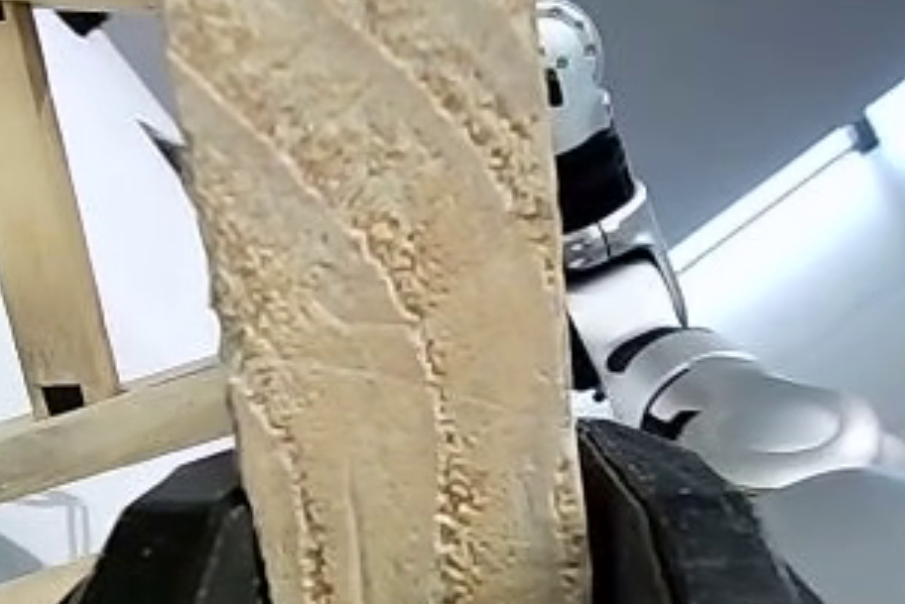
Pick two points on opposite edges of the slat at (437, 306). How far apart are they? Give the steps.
Real size ≈ 2.8 cm
Edges: (224, 326), (559, 295)
Size in pixels = √((559 - 224)² + (326 - 295)²) = 336 px
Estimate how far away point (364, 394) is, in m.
0.075
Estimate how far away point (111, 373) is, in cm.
25.0
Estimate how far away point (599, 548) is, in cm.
8.1
